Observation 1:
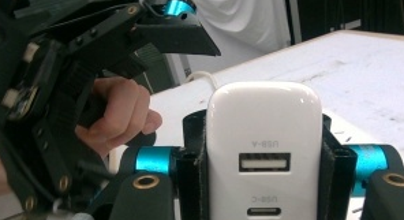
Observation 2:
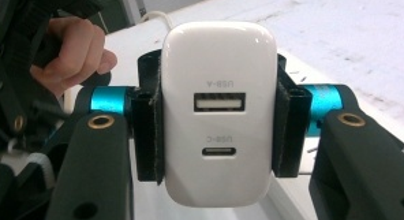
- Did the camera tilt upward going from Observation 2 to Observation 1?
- yes
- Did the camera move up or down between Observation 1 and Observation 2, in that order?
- down
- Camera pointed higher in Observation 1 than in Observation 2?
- yes
